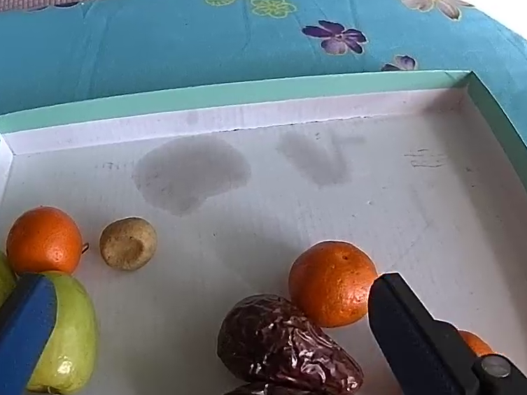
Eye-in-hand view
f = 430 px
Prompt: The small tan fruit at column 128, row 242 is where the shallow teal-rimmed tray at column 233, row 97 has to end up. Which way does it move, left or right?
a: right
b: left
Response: b

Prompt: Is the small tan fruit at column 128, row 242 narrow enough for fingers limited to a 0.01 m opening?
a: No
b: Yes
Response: a

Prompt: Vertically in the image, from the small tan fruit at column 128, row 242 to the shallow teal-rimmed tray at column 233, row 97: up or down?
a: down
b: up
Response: b

